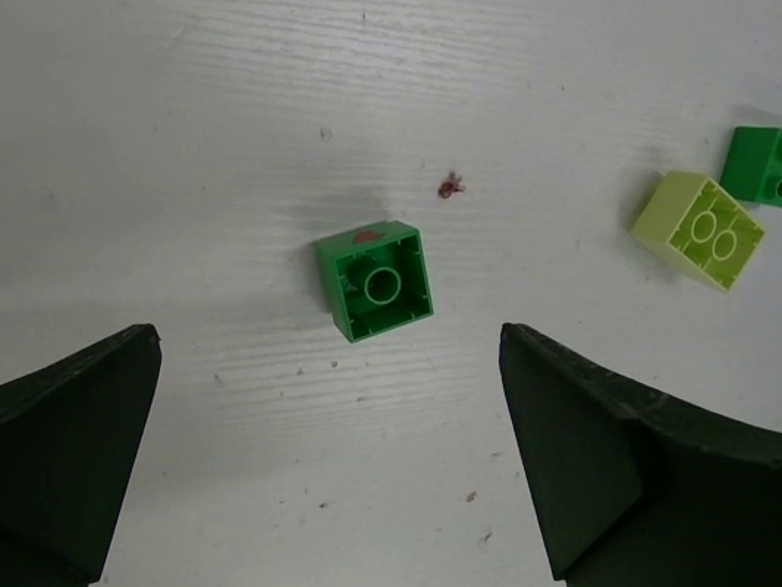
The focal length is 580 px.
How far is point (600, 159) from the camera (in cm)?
23.2
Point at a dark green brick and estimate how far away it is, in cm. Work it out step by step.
Position in the image: (769, 166)
Opposite edges: (763, 202), (777, 129)
Size in pixels = √((777 − 763)² + (202 − 129)²) = 74 px
True size ≈ 3.0 cm
Depth = focal length × true size ÷ size in pixels = 580 × 3.0 ÷ 74 = 23.5 cm
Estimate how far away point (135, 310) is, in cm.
18.9
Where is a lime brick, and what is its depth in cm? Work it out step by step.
Position in the image: (693, 225)
Opposite edges: (677, 266), (724, 190)
Size in pixels = √((724 − 677)² + (266 − 190)²) = 89 px
True size ≈ 3.5 cm
Depth = focal length × true size ÷ size in pixels = 580 × 3.5 ÷ 89 = 22.8 cm
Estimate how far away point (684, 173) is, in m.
0.232
